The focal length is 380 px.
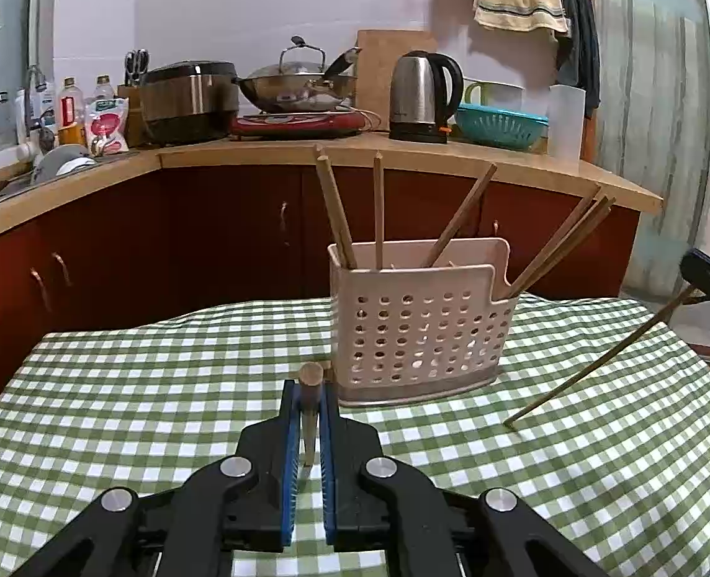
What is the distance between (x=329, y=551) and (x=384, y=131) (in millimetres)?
1123

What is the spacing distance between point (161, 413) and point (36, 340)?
388 mm

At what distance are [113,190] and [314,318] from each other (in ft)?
1.728

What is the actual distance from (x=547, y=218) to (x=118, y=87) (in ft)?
4.152

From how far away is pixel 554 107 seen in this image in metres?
0.885

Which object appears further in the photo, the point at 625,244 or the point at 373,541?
the point at 625,244

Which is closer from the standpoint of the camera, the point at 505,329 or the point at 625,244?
the point at 505,329

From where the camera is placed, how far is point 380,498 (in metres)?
0.070

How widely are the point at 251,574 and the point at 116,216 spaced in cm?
73.4

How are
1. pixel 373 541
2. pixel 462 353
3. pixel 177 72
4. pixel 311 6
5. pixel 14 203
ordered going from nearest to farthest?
pixel 373 541
pixel 462 353
pixel 14 203
pixel 177 72
pixel 311 6

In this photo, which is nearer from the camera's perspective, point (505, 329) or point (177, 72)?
point (505, 329)

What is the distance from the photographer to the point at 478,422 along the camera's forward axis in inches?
13.52

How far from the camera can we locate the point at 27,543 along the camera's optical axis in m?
0.164

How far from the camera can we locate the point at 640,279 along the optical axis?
1428mm

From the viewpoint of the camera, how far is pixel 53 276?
1.720 feet

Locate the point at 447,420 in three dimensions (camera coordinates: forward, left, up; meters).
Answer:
(0.346, -0.091, -0.125)

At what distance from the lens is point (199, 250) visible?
0.880 meters

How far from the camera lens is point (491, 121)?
878mm

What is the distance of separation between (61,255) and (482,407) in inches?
27.74

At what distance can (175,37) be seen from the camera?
1.141 metres

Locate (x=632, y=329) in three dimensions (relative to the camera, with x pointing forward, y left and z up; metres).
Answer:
(0.506, -0.458, -0.061)

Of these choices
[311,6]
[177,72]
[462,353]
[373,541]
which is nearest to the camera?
[373,541]

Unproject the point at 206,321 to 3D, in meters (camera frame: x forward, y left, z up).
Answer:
(0.495, 0.202, -0.044)
